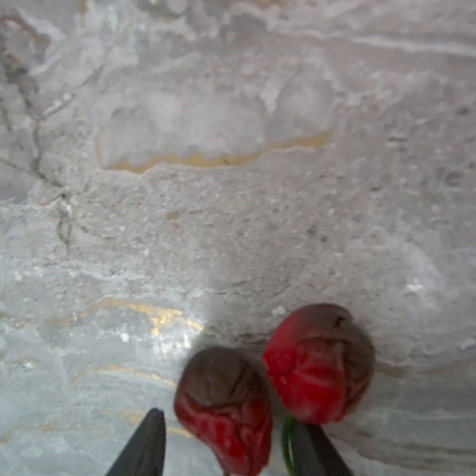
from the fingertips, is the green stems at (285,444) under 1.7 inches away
Yep

